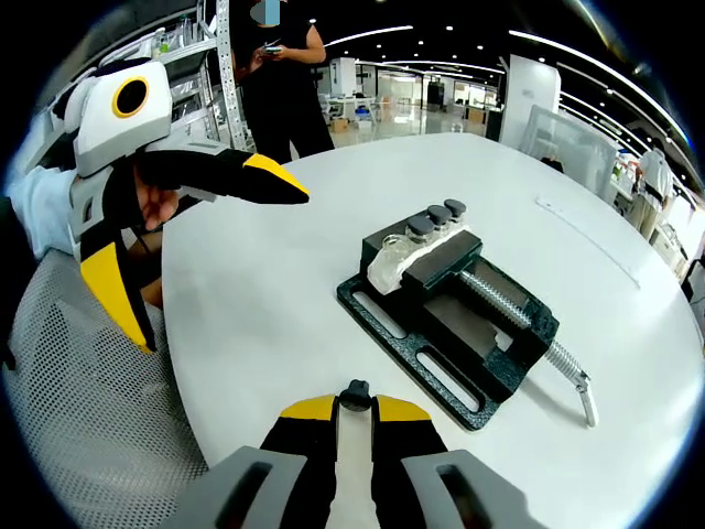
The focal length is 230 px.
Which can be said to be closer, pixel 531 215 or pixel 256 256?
pixel 256 256

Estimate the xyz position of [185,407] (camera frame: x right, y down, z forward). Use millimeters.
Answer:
(-127, 94, 121)

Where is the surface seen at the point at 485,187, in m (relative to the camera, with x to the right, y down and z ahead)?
(0.234, -0.169, 0.350)

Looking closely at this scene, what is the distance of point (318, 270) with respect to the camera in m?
0.21

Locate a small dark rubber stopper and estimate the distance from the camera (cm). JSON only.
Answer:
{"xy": [355, 392], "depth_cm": 11.6}

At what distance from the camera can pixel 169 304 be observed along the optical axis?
0.618 feet

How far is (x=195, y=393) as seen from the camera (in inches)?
5.07

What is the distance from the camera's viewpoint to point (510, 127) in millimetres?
2824

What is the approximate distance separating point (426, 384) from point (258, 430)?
0.367ft

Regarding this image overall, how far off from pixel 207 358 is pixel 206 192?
12.7 cm

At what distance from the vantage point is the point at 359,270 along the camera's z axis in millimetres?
195

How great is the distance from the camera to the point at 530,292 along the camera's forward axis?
17.3cm

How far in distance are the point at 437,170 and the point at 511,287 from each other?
33.0 centimetres

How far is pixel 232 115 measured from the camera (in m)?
0.60

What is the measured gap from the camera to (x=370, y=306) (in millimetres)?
181

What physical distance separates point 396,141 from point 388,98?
4.95 metres

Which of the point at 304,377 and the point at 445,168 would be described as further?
the point at 445,168

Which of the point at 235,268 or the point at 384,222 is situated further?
the point at 384,222
